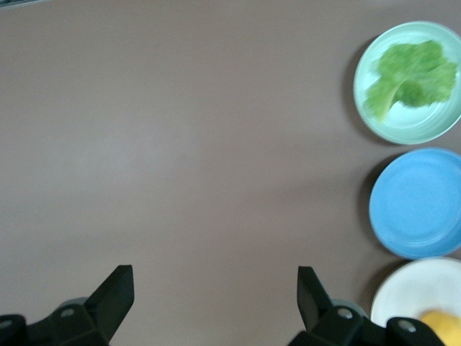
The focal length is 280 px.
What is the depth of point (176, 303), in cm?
53.9
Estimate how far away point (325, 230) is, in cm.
52.1
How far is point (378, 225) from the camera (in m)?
0.501
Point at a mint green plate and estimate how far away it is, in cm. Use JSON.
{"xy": [407, 125], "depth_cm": 48.6}
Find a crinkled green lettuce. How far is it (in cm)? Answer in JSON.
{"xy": [418, 76], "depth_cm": 46.2}
